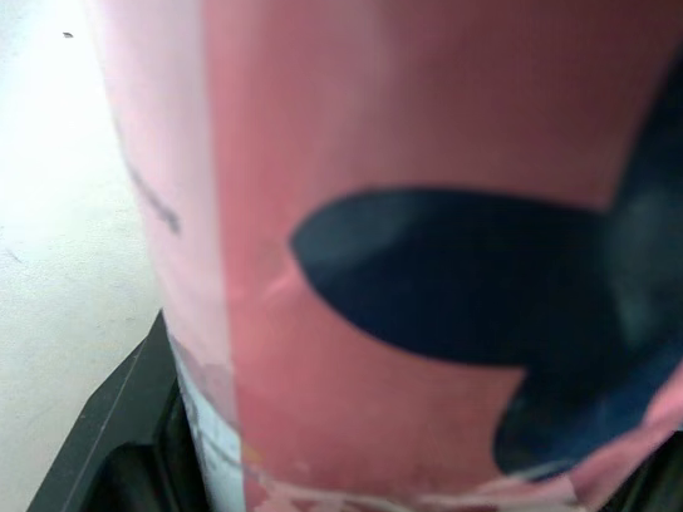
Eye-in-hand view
Are the camera and the surface at (191, 432) separated by more than 200 millimetres?

no

Please tell me the depth of the surface at (487, 402) as seen from the camera. Give it in millimetres. A rough figure will do. Spell it out.

fifty-one millimetres

Which has the larger distance to the camera, the surface at (200, 444) or the surface at (11, 230)?

the surface at (11, 230)

Let me know the depth of the surface at (355, 80). Give it in millimetres. A rough figure will do. Spell it out.

forty-one millimetres

Please tell me the depth of the surface at (63, 346) as seen from the camera. Give it in millimetres. A rough figure will do. Spell it out.

one hundred fourteen millimetres

I want to know how far the surface at (62, 340) is from the camera. Give it in millimetres. A rough figure will do. Spell it out.

one hundred fourteen millimetres

